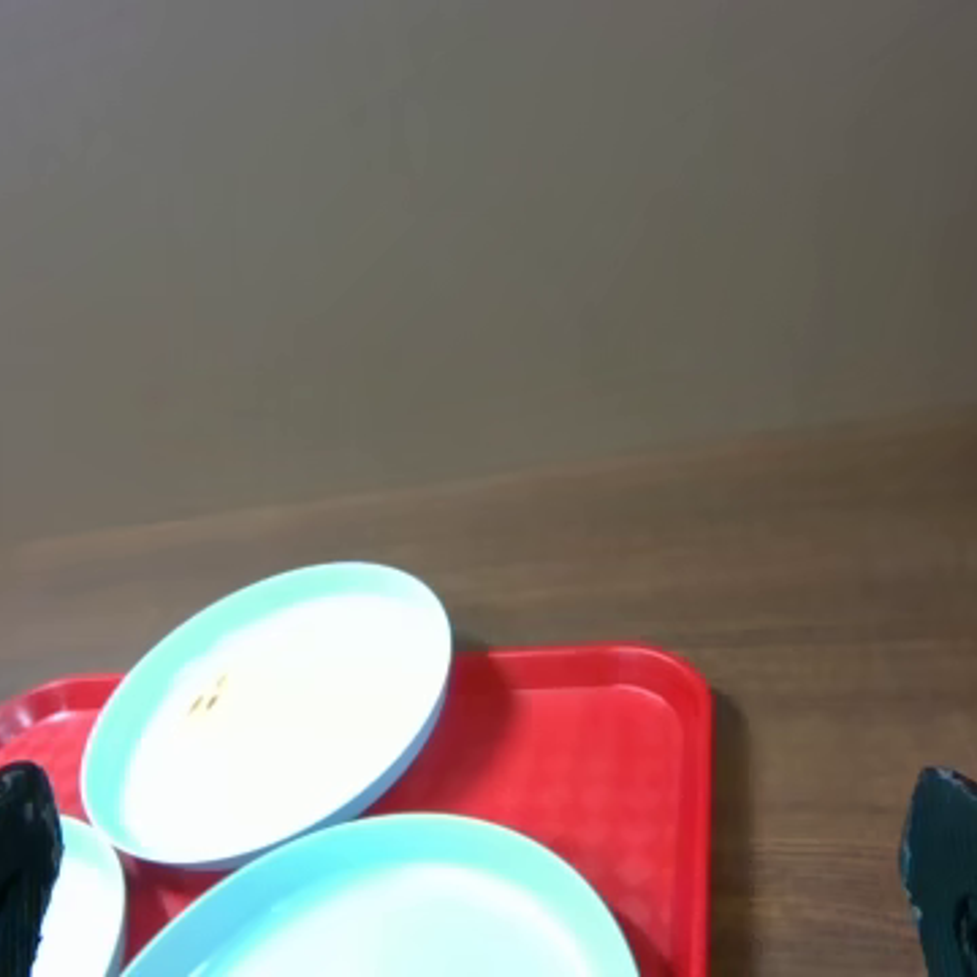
Query: How much reach is still needed along the approach axis to get level with the back plate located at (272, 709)?
Result: ~284 millimeters
Query: What's the left-right separation from the fingertips to the back plate?
Result: 107 millimeters left
